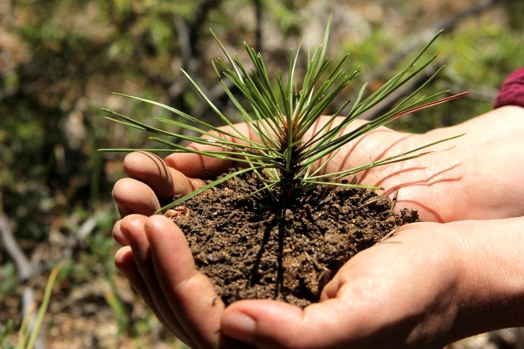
- approx. length of the clump of soil (cm): 9.0
- the clump of soil depth from viewpoint (cm): 22.9
